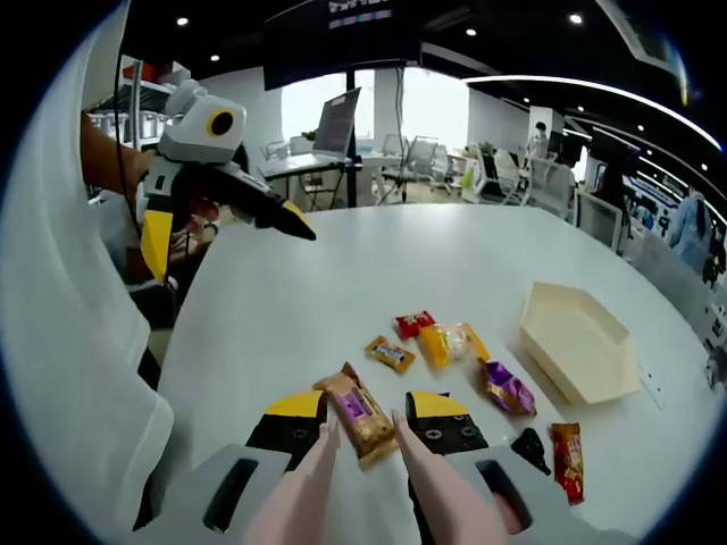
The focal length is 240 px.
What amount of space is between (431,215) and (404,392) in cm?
48.0

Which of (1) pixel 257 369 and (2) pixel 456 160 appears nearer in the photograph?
(1) pixel 257 369

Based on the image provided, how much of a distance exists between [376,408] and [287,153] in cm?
244.2

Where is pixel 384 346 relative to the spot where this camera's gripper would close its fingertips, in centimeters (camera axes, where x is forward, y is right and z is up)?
(9.7, 0.5, -0.7)

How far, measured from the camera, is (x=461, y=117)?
4.086 metres

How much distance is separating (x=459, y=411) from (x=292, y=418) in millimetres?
65

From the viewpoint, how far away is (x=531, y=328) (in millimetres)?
238

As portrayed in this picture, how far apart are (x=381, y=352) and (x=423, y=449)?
155mm

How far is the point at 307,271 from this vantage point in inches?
13.54

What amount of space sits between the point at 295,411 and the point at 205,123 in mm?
215

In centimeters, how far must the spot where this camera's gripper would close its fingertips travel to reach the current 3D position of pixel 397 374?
8.6

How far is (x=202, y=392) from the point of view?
170 mm

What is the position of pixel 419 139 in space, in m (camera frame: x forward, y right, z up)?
(2.518, 0.636, 1.735)

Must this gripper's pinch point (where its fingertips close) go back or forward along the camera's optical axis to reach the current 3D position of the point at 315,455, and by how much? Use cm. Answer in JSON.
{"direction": "back", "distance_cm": 7.1}

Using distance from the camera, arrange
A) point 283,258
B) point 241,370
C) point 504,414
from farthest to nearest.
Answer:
point 283,258, point 241,370, point 504,414

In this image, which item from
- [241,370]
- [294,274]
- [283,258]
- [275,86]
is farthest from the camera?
[275,86]

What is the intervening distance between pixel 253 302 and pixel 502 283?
0.358 metres

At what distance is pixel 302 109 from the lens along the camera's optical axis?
10.635 ft

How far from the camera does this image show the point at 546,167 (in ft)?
4.805

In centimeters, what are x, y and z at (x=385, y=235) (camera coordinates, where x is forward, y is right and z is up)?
(45.7, 3.5, 8.8)

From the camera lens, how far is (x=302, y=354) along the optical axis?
221 mm

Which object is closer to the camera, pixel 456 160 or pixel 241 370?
pixel 241 370

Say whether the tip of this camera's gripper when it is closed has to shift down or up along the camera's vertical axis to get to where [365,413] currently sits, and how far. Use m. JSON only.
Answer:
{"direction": "down", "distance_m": 0.042}

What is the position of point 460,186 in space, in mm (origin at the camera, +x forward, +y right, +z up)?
(3710, 1606, 1633)

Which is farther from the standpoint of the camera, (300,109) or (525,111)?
(525,111)

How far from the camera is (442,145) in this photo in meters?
3.796

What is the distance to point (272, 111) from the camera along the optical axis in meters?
3.098
